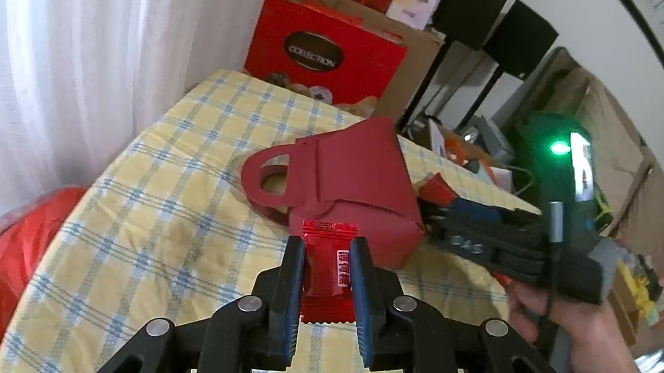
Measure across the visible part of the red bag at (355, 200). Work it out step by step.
True size ≈ 10.0 cm
Endpoints: (279, 222), (411, 185)
Apparent size = √((411 - 279)² + (222 - 185)²) = 137 px
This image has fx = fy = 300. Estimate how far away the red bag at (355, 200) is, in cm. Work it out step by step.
Distance = focal length × true size / apparent size = 300 × 10.0 / 137 = 21.9 cm
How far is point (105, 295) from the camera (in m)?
0.130
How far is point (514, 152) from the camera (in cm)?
89.0
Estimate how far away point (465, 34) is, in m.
0.668
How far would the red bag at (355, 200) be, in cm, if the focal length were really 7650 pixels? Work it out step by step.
Distance = focal length × true size / apparent size = 7650 × 10.0 / 137 = 558.4 cm
